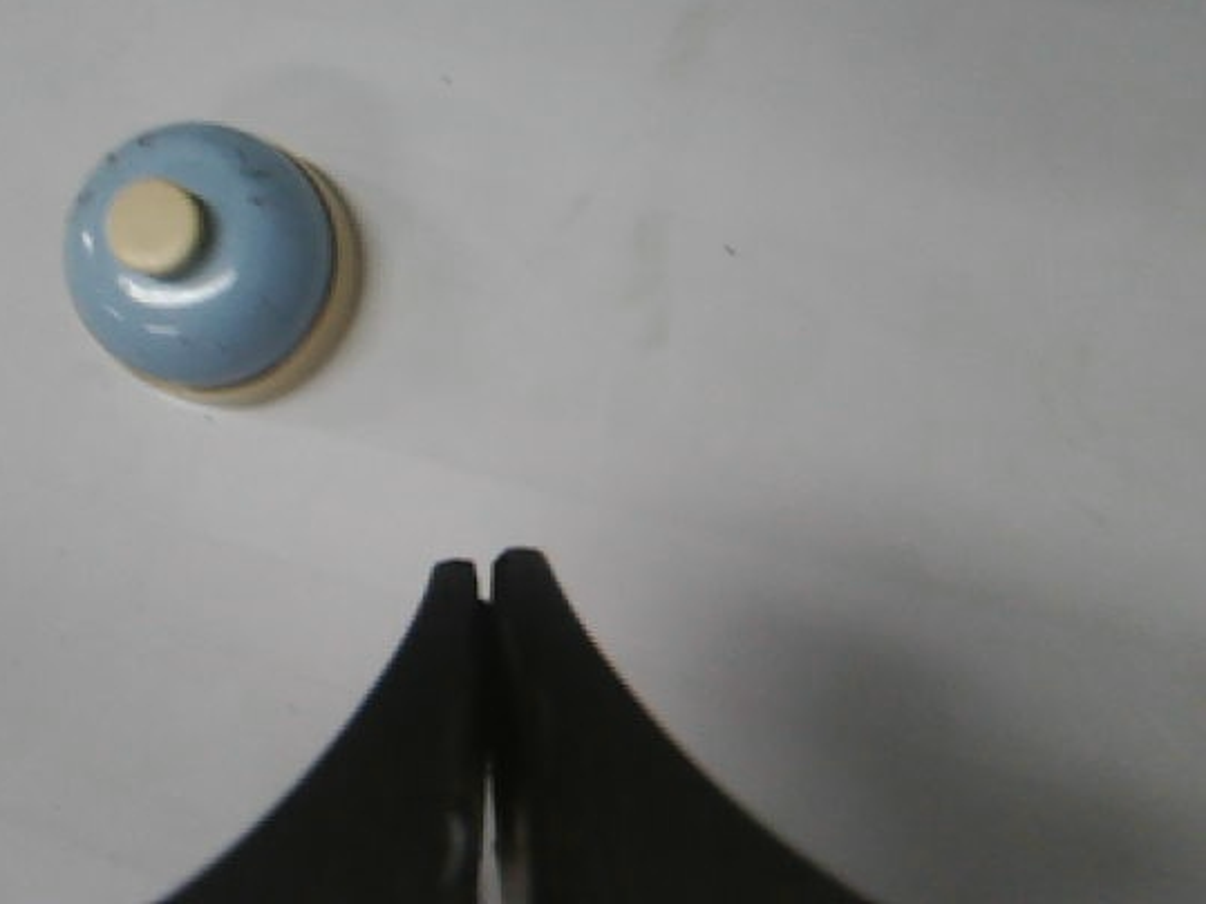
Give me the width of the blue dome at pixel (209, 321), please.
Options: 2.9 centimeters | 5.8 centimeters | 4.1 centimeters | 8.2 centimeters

5.8 centimeters

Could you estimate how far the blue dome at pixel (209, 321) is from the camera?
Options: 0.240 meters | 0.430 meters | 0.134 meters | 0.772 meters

0.240 meters

